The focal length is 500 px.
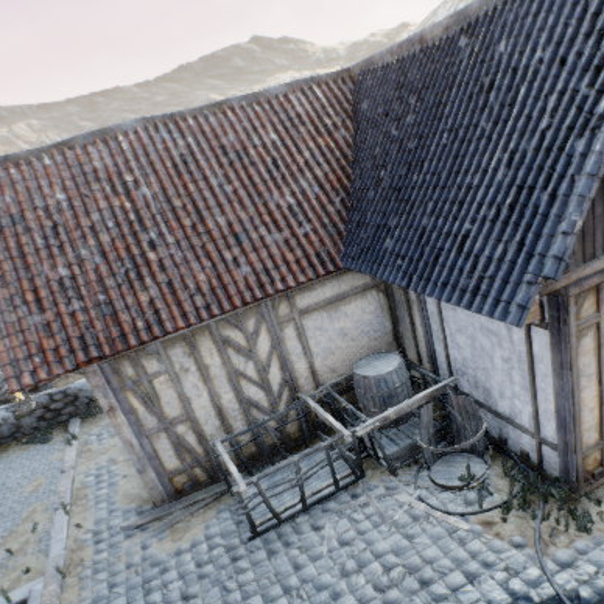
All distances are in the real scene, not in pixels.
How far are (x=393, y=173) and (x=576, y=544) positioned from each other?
19.4 feet

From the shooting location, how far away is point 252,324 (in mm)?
8487

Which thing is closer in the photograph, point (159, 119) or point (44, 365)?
point (44, 365)

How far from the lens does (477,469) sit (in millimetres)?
7107

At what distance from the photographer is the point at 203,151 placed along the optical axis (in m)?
9.84

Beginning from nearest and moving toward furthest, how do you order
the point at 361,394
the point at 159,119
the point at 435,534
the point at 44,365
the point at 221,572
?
the point at 435,534 < the point at 221,572 < the point at 44,365 < the point at 361,394 < the point at 159,119

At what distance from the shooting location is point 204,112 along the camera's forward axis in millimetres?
10348

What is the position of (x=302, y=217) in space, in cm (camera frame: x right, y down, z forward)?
(6, -144, 920)

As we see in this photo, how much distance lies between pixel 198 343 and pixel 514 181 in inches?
206

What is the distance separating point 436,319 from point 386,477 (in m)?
2.69

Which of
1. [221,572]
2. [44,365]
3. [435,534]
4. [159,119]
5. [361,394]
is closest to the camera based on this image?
[435,534]

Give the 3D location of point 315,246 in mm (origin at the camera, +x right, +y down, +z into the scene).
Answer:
(268, -898, 8818)

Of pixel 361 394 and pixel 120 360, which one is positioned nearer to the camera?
pixel 120 360

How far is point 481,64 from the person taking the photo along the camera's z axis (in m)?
6.81

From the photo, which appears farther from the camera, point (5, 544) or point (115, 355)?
point (5, 544)

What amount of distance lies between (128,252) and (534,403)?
264 inches

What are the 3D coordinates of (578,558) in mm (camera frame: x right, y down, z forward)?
(3243, 2990, 5209)

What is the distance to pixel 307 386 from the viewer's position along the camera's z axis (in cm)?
905

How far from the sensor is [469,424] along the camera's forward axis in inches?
289

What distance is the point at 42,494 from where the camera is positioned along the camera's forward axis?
10.3 meters

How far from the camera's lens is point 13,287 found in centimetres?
821

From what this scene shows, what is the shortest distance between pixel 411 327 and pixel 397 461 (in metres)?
2.54

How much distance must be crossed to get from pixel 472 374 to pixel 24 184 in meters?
8.17
